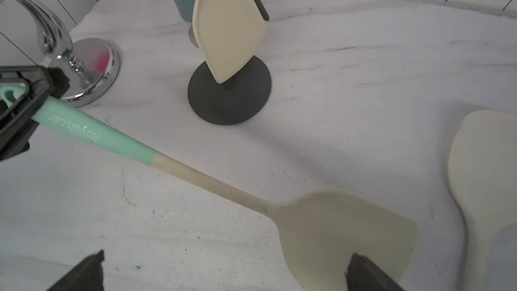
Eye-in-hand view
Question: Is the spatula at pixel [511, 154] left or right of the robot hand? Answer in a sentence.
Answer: Horizontally, the spatula at pixel [511, 154] is offset from the gripper to the right.

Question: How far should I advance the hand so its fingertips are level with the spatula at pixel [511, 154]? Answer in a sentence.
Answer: Moving straight along its axis, the tool tip reaches the level of the spatula at pixel [511, 154] after 0.16 m.

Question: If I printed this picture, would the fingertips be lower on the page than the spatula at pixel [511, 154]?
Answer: Yes.

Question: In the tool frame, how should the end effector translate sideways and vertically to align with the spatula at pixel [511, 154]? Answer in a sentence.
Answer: In the gripper's frame, pointing the fingers straight at the spatula at pixel [511, 154] calls for a shift of 0.30 m right and 0.05 m down.

